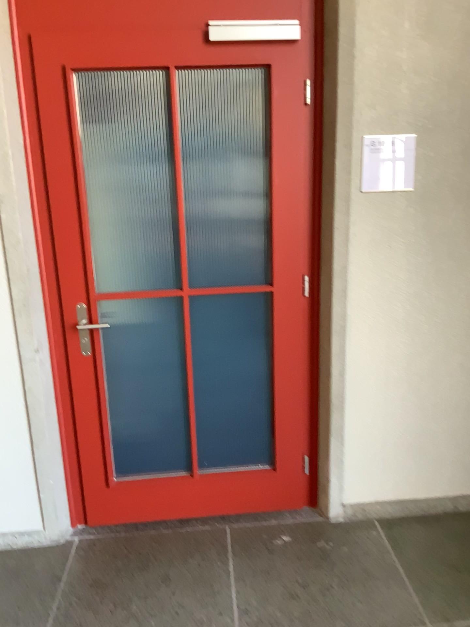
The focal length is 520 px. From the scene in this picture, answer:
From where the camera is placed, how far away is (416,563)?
215 cm

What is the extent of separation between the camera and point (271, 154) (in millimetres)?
2100

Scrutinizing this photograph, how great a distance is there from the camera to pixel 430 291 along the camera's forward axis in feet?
7.34

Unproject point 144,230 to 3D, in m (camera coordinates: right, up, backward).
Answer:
(-0.53, 0.45, -3.09)

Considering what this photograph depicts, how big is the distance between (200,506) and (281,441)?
51 centimetres

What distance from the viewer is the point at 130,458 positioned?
7.94 ft

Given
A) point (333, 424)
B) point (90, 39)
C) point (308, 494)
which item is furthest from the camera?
point (308, 494)

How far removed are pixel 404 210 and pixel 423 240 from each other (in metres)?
0.15

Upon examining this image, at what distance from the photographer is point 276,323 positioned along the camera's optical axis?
2264 mm

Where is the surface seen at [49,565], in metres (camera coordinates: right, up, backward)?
(-0.78, -1.10, -2.21)

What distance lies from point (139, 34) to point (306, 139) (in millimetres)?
749

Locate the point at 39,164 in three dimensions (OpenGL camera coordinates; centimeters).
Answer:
(-75, 55, -200)

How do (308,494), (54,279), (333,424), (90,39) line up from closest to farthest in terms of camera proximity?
1. (90,39)
2. (54,279)
3. (333,424)
4. (308,494)

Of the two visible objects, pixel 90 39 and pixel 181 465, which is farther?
pixel 181 465

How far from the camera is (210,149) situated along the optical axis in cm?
211

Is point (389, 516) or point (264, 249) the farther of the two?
point (389, 516)

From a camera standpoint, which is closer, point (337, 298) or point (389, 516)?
point (337, 298)

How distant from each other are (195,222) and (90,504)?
4.57ft

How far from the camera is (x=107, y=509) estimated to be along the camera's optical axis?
2.44 metres

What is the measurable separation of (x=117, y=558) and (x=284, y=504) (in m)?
0.80

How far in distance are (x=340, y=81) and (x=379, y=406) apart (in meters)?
1.39

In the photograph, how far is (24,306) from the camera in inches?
82.8

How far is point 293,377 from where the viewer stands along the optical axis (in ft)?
7.70
